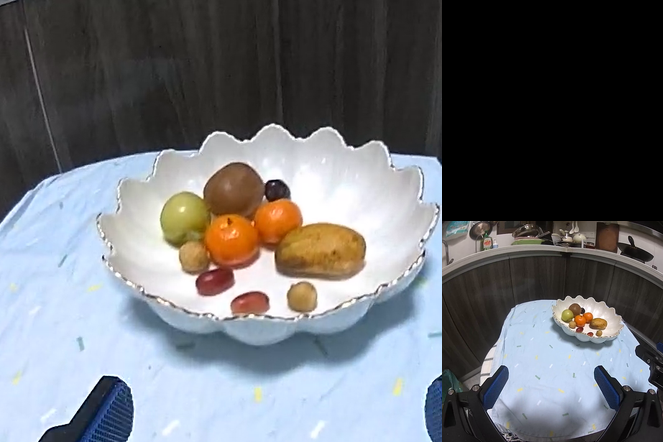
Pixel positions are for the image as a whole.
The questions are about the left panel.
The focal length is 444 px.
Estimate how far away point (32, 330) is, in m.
0.338
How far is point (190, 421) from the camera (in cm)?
27.6
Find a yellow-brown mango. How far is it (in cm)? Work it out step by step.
Location: (320, 252)
Endpoints: (276, 246), (365, 254)
Size in the image = sqrt((365 - 276)**2 + (254 - 246)**2) = 89 px
Physical size ~ 7.3 cm
Distance = focal length * physical size / size in the image = 444 * 7.3 / 89 = 36.4 cm
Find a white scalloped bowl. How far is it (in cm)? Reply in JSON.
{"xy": [344, 189], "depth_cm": 44.1}
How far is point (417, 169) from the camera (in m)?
0.377
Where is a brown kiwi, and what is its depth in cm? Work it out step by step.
Location: (233, 189)
Endpoints: (204, 189), (264, 190)
Size in the image = sqrt((264 - 204)**2 + (190 - 189)**2) = 60 px
Physical size ~ 5.9 cm
Distance = focal length * physical size / size in the image = 444 * 5.9 / 60 = 43.7 cm
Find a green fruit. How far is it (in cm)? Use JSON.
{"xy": [184, 216], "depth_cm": 38.9}
